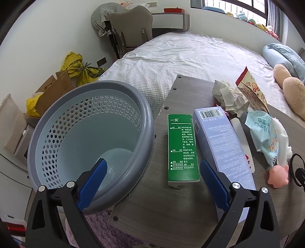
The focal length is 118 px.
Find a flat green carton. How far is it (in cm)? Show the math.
Pixel: (182, 147)
Edges: (167, 151), (196, 151)
Span in the image = 196 - 167 = 29 px
Actual span ≈ 3.0 cm
Depth = focal length × actual span / span in the image = 118 × 3.0 / 29 = 12.2 cm
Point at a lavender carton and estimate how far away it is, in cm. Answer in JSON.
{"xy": [223, 145], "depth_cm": 11.3}
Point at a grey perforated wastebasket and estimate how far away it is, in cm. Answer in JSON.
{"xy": [57, 133], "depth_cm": 22.2}
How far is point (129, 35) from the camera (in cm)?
90.7
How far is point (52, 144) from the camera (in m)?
0.207
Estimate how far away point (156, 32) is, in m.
0.993
